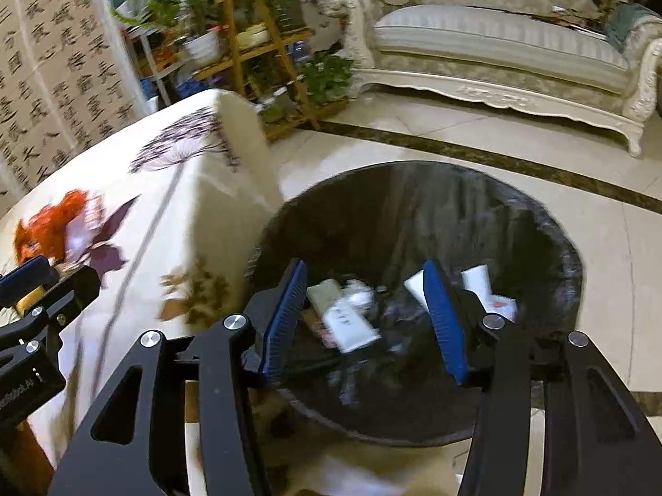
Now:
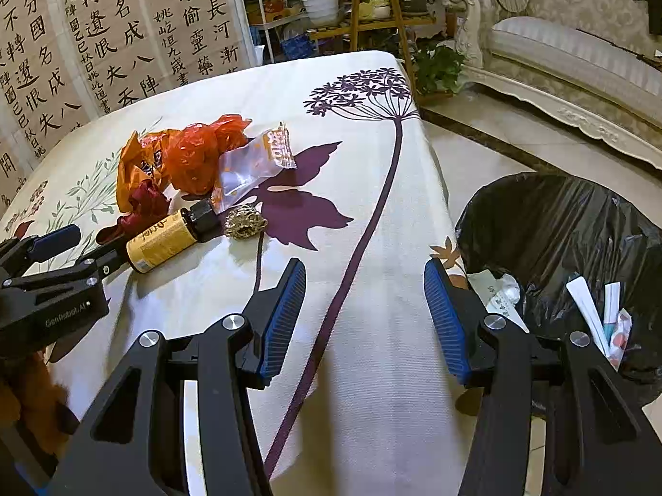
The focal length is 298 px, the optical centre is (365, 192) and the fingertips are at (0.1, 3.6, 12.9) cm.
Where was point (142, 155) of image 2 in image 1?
[28, 235]
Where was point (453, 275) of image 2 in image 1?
[169, 300]
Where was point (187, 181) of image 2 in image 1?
[49, 250]
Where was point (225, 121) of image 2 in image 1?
[68, 197]
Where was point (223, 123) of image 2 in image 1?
[66, 200]
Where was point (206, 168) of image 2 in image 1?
[57, 238]
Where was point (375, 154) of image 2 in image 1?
[158, 200]
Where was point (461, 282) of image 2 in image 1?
[173, 305]
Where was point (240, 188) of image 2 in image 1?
[76, 250]
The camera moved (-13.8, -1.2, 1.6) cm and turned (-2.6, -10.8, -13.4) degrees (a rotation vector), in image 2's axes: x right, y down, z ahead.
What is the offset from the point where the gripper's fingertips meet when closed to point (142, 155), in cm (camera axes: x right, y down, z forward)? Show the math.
Same point in image 1: (28, 235)
Lens distortion: too large to triangulate
Depth by eye: about 20.3 cm
Right of the camera: about -19.3 cm
Down from the camera: about -3.2 cm
Offset = (right, down, depth) - fingertips = (-19.3, -3.2, 20.3) - (0.1, 3.6, 12.9) = (-19.4, -6.8, 7.4) cm
Would closing now pinch that exact spot? no
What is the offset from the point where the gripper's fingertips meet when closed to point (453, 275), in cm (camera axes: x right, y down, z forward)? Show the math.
Same point in image 1: (169, 300)
Lens distortion: too large to triangulate
Depth by eye: about 14.2 cm
Right of the camera: about 4.4 cm
Down from the camera: about 4.2 cm
Offset = (right, down, depth) - fingertips = (4.4, 4.2, 14.2) - (0.1, 3.6, 12.9) = (4.3, 0.6, 1.3) cm
Would closing now pinch that exact spot? maybe
